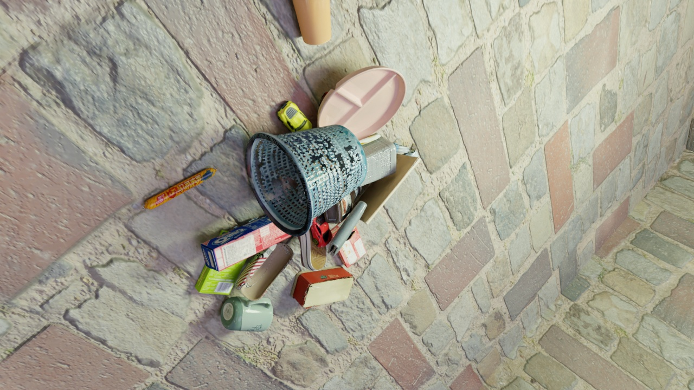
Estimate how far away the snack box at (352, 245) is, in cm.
140.0
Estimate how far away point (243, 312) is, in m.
1.183
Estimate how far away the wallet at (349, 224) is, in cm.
120.5
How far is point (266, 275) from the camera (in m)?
1.158
